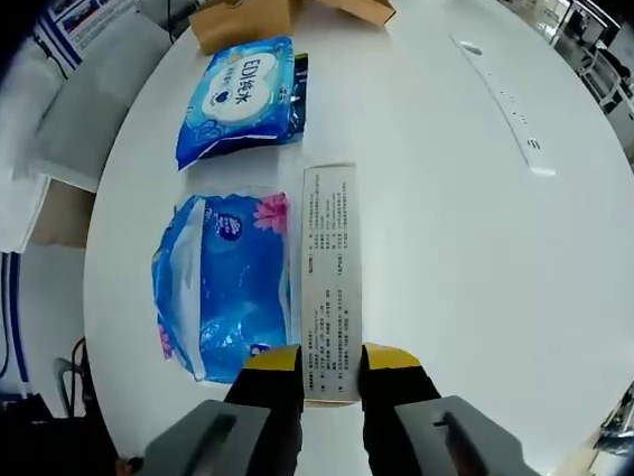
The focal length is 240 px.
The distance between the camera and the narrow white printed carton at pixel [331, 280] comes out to 103 millimeters.
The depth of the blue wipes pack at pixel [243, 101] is 183 millimeters.
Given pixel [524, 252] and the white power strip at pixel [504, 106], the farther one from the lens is the white power strip at pixel [504, 106].
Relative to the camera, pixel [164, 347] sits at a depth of 138 millimeters.
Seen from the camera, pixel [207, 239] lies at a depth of 125 millimeters.
